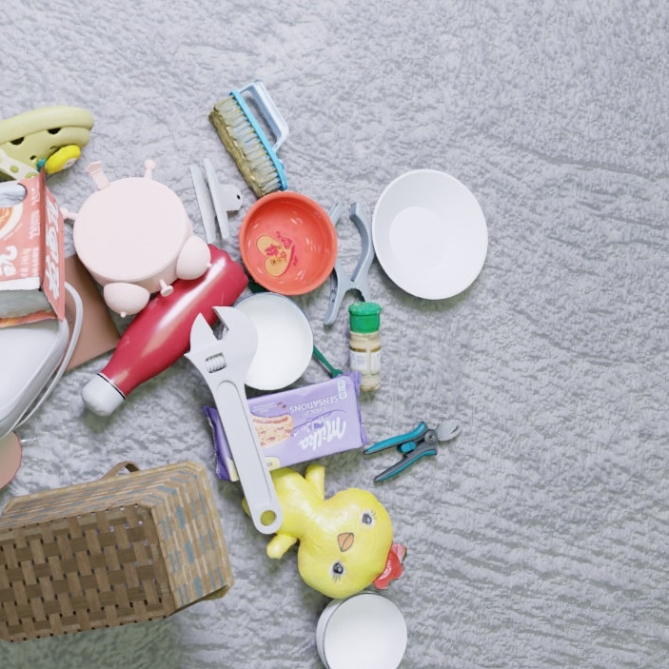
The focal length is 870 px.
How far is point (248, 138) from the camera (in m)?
1.065
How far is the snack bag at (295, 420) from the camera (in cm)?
107.4
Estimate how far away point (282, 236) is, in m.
1.076
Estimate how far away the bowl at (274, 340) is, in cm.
106.8
